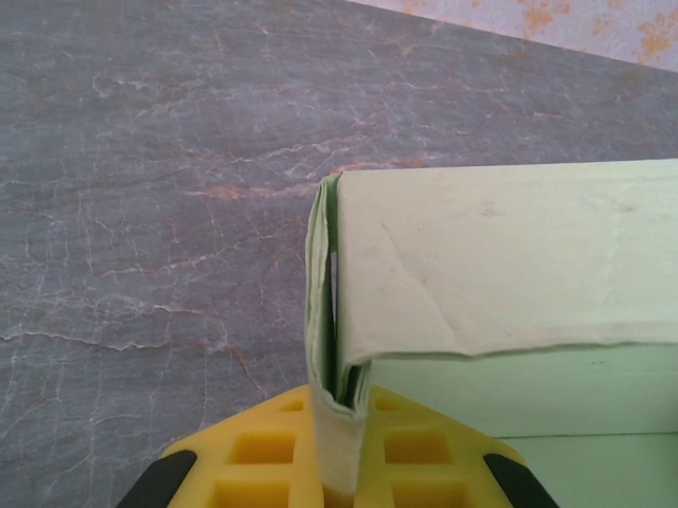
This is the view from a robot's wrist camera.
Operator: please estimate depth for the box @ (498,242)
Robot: 7.1 centimetres
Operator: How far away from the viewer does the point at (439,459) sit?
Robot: 6.7 centimetres
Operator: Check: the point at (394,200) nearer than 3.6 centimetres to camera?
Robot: no
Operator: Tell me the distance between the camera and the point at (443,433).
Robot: 7.0 centimetres
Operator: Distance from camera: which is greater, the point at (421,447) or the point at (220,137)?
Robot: the point at (220,137)
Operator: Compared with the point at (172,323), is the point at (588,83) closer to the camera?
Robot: no
